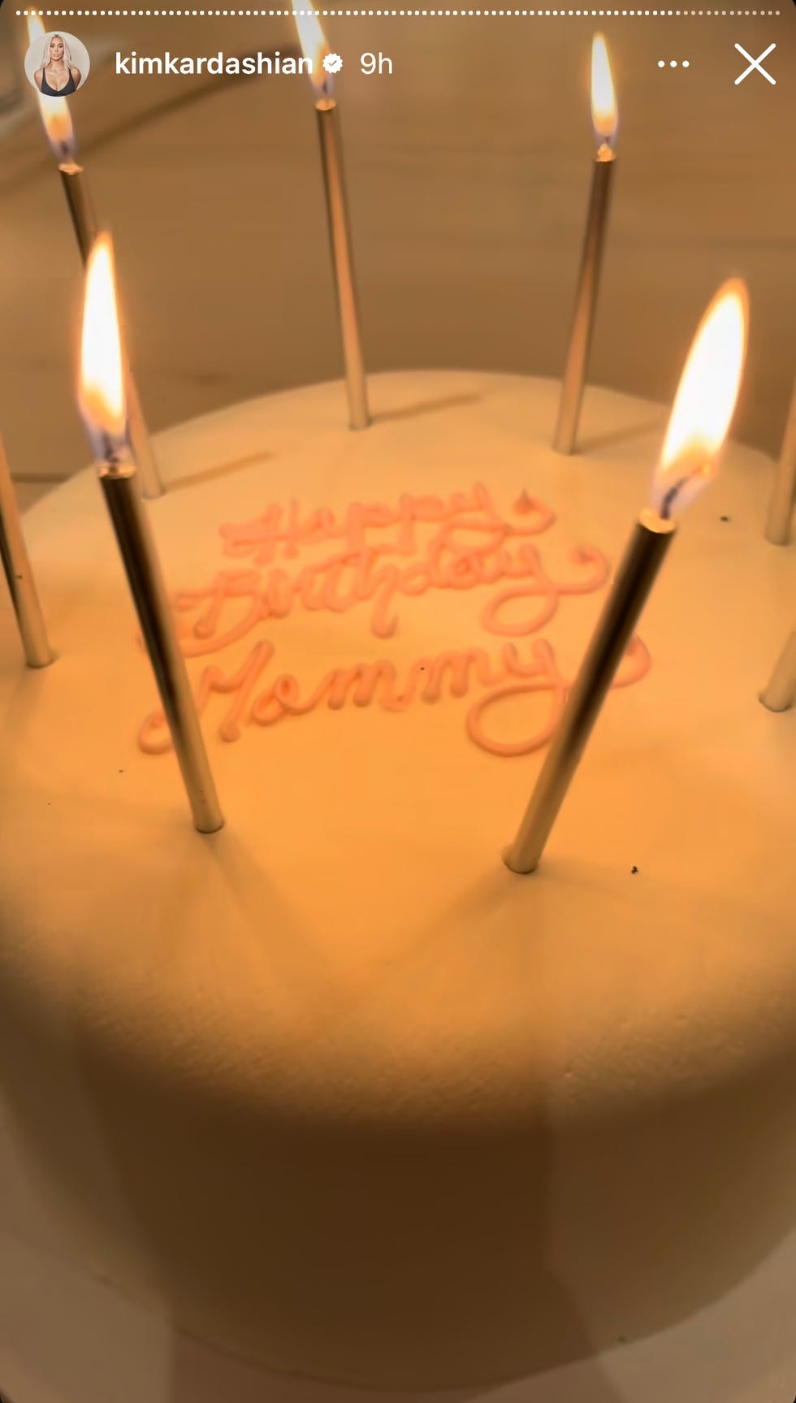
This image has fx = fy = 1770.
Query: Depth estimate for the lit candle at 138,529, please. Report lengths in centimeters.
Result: 32.6 centimeters
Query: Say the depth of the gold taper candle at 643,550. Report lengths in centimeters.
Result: 30.8 centimeters
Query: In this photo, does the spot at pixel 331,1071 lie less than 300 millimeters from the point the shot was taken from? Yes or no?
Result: no
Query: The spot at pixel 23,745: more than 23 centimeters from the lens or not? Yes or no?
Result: yes
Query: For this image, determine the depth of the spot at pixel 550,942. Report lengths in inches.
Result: 15.2 inches
